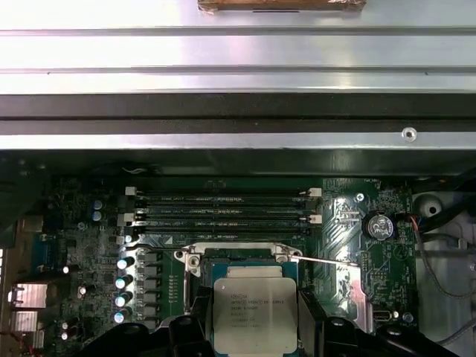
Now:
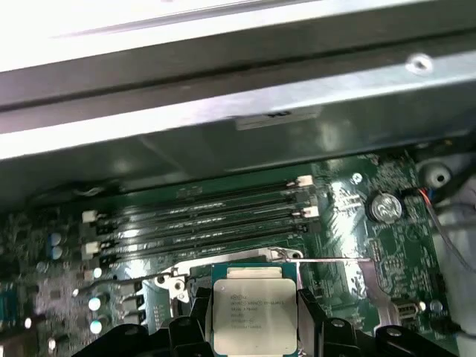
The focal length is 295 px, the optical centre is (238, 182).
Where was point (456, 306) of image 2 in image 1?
[425, 319]
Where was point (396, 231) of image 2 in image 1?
[385, 248]
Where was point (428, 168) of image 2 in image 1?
[423, 199]
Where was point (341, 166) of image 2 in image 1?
[348, 185]
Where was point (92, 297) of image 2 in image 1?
[120, 258]
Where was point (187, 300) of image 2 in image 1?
[198, 275]
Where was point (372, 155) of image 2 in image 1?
[377, 180]
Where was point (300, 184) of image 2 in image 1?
[310, 194]
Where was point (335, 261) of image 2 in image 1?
[329, 263]
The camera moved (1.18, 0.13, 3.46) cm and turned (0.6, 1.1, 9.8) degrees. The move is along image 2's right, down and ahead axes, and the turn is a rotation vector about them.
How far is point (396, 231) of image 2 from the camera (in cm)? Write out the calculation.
Match in image 1: (385, 248)
Lens distortion: small
With the camera's turn undone = (385, 248) rotated by (-0.6, -1.1, -9.8) degrees = (388, 225)
Parallax in x = 388 − 396 = -8 px, too small to triangulate
Depth ≈ 20.4 cm
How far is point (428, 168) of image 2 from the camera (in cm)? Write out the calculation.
Match in image 1: (423, 199)
Lens distortion: small
With the camera's turn undone = (423, 199) rotated by (-0.6, -1.1, -9.8) degrees = (416, 171)
Parallax in x = 416 − 428 = -12 px
Pixels from centre = 416 − 238 = 178 px
Depth = (focal length × move right − pixels from centre × move ahead) / parallax = (295 × 1.18 − 178 × 3.46) / (-12) = (348.1 − 615.88) / (-12) = -267.78 / (-12) = 22.3 cm
